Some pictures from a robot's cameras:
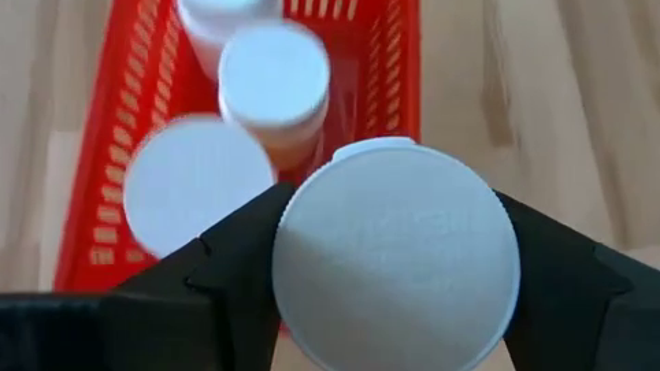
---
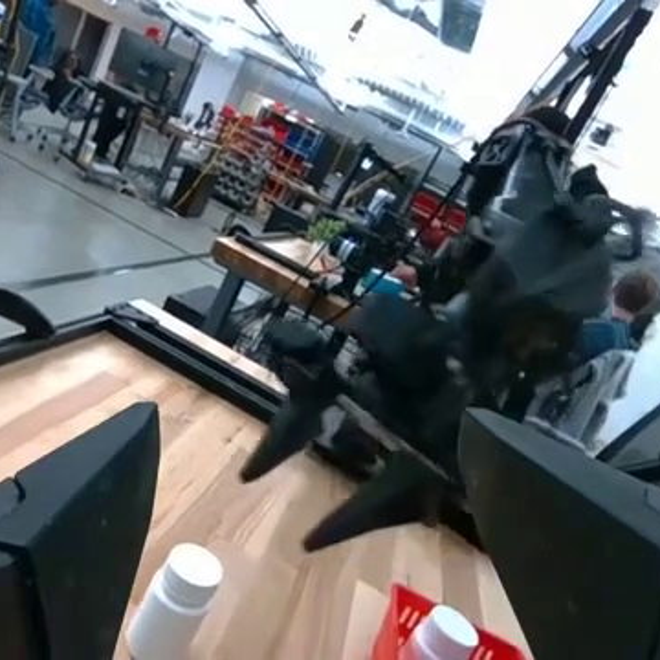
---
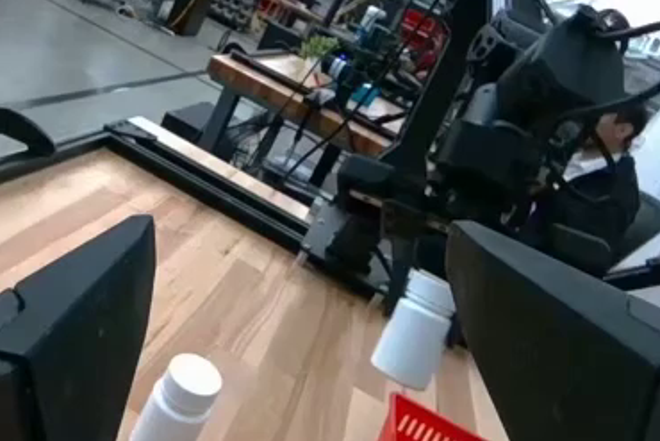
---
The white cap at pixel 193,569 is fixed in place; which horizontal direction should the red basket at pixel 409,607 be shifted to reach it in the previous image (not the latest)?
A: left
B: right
A: left

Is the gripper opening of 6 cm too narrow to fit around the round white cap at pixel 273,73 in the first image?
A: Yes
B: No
B: No

